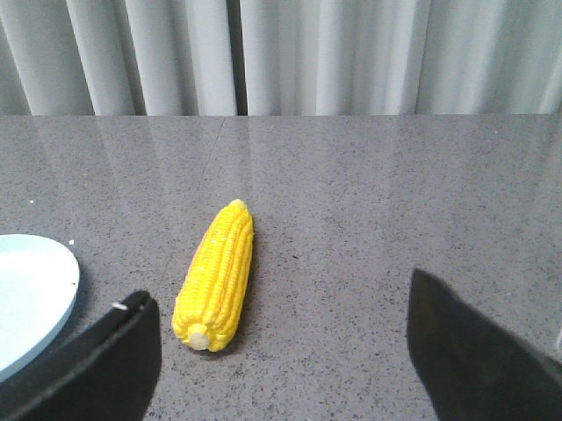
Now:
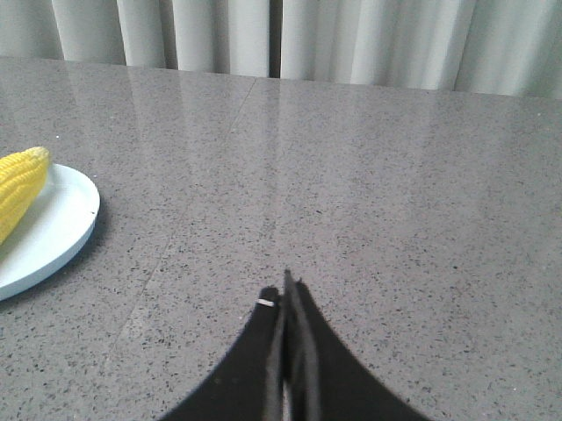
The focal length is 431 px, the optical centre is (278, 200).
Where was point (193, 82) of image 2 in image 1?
[163, 127]
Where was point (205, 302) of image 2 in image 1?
[192, 367]
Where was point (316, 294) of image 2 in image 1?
[298, 346]
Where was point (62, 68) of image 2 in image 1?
[30, 125]
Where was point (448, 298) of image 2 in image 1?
hidden
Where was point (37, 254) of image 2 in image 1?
[21, 334]
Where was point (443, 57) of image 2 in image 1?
[401, 84]
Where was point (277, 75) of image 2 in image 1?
[244, 113]
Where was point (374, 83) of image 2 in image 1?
[338, 113]
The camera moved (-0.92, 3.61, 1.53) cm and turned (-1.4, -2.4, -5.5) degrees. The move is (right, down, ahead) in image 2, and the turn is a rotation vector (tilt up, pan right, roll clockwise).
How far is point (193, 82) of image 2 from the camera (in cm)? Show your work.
Match in image 1: (163, 127)
Lens distortion: small
Corrected for the turn = (163, 127) rotated by (1.4, 2.4, 5.5) degrees = (190, 107)
Parallax in y = 107 - 82 = 25 px
Pixels from centre = 107 - 200 = -93 px
Depth = (focal length · move down - pixels from centre · move ahead) / parallax = (431 · 3.61 - (-93) · 1.53) / 25 = (1555.91 - (-142.29)) / 25 = 1698.2 / 25 = 67.9 cm
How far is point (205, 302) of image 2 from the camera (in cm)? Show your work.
Match in image 1: (192, 367)
Lens distortion: small
Corrected for the turn = (192, 367) rotated by (1.4, 2.4, 5.5) degrees = (196, 346)
Parallax in y = 346 - 302 = 44 px
Pixels from centre = 346 - 200 = 146 px
Depth = (focal length · move down - pixels from centre · move ahead) / parallax = (431 · 3.61 - 146 · 1.53) / 44 = (1555.91 - 223.38) / 44 = 1332.53 / 44 = 30.3 cm
